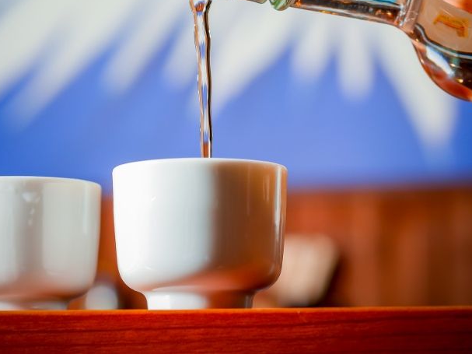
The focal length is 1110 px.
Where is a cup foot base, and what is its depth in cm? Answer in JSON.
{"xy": [197, 300], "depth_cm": 32.3}
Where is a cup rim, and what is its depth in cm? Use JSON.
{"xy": [194, 161], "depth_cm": 31.8}
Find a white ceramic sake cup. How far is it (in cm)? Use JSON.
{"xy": [199, 229], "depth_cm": 31.7}
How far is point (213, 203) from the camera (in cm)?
31.7
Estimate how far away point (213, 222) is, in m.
0.317
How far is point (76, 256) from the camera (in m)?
0.347
